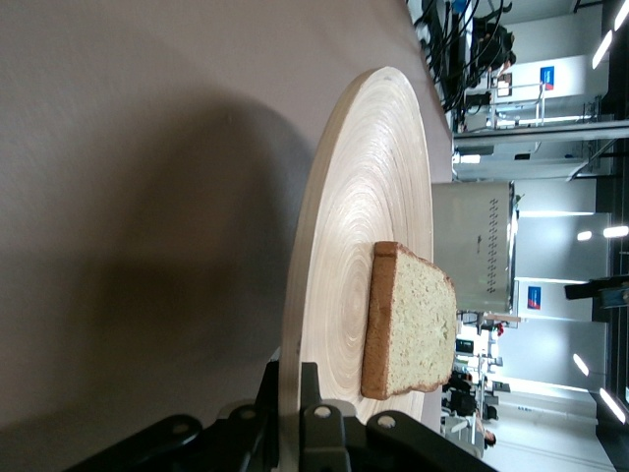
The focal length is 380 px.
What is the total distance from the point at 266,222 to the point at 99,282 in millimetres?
133

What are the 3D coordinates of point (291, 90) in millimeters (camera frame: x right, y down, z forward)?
(-21, -121, 309)

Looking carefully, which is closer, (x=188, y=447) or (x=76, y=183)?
(x=188, y=447)

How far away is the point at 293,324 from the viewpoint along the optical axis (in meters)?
0.131

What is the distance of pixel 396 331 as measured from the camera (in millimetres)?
282

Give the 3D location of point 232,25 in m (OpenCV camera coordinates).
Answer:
(-0.053, -0.135, 0.237)

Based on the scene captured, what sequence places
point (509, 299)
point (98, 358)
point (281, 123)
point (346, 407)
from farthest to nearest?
point (509, 299)
point (281, 123)
point (98, 358)
point (346, 407)

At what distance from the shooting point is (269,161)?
0.922 feet

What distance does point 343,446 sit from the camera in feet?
0.316

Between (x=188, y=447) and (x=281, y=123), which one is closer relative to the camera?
(x=188, y=447)

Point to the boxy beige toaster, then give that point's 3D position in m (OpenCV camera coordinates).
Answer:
[474, 241], at (0.286, 0.002, 0.694)

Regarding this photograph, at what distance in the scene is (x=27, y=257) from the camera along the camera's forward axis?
0.135 m

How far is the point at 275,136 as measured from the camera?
288 millimetres

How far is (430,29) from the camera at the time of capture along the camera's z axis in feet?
2.716

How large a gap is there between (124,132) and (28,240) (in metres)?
0.062

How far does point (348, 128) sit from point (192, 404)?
180 millimetres

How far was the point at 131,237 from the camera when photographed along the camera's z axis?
175 millimetres

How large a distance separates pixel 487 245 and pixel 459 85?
2.127 feet

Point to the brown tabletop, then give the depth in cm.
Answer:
(148,177), 18.2 cm
